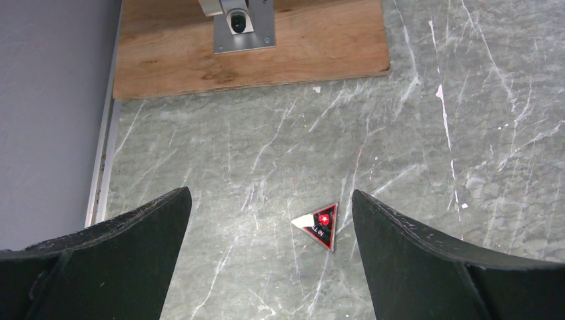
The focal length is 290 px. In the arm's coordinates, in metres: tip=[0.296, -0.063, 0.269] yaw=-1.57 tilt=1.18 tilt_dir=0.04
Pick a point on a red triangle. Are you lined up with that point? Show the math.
Red triangle: at (316, 223)
Going straight down, the gripper lands at: (293, 228)
Offset right in the picture ≈ 0.031 m
Offset up in the picture ≈ 0.006 m
Picture right, in the arm's axes = (cos(yaw), sin(yaw)) = (cos(-1.57), sin(-1.57)) = (0.001, -1.000)
Picture up, in the arm's axes = (-sin(yaw), cos(yaw)) = (1.000, 0.001)
Move = offset right × picture right + offset up × picture up = 0.031 × (0.001, -1.000) + 0.006 × (1.000, 0.001) = (0.006, -0.031) m
New position = tip + move = (0.296, -0.063) + (0.006, -0.031) = (0.302, -0.094) m
Distance to move = √(0.006² + (-0.031)²) = 0.032 m
Lined up (within 0.02 m)? 0.032 ≥ 0.02, so no
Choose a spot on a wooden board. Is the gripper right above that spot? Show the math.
Wooden board: at (330, 48)
Going straight down, the gripper lands at: (293, 228)
Offset right in the picture ≈ 0.058 m
Offset up in the picture ≈ 0.267 m
Picture right, in the arm's axes = (cos(yaw), sin(yaw)) = (cos(-1.57), sin(-1.57)) = (0.001, -1.000)
Picture up, in the arm's axes = (-sin(yaw), cos(yaw)) = (1.000, 0.001)
Move = offset right × picture right + offset up × picture up = 0.058 × (0.001, -1.000) + 0.267 × (1.000, 0.001) = (0.267, -0.058) m
New position = tip + move = (0.296, -0.063) + (0.267, -0.058) = (0.563, -0.121) m
Distance to move = √(0.267² + (-0.058)²) = 0.273 m
Lined up (within 0.02 m)? 0.273 ≥ 0.02, so no
